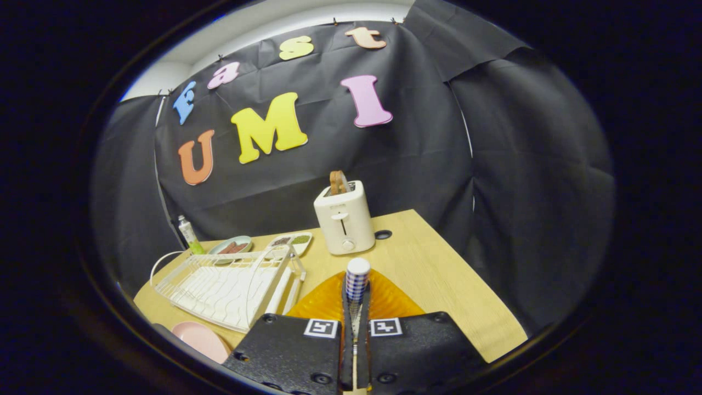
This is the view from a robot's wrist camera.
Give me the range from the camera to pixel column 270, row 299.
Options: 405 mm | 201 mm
201 mm
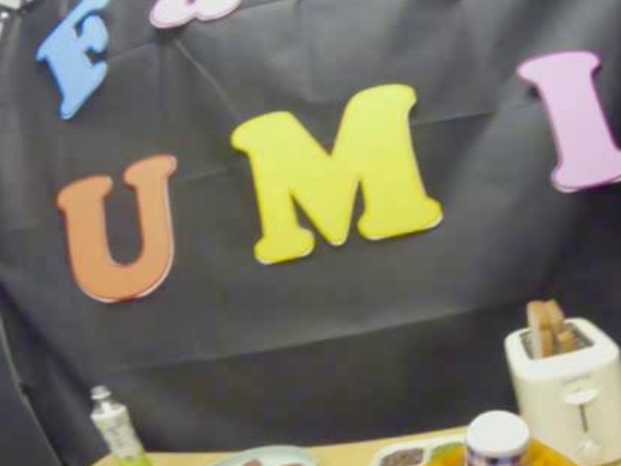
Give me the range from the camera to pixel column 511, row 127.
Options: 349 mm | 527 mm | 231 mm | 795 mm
795 mm
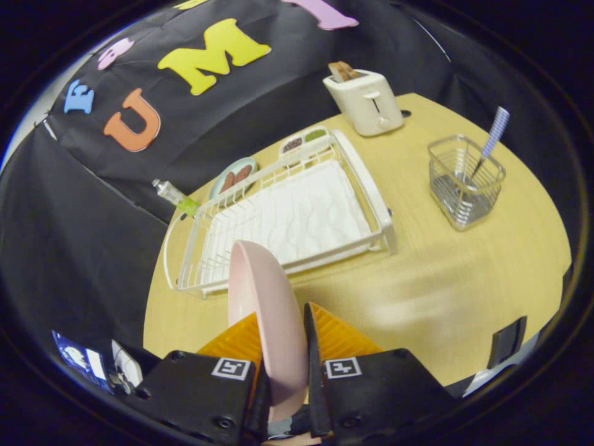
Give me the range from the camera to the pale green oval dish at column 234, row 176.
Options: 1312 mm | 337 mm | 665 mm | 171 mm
665 mm
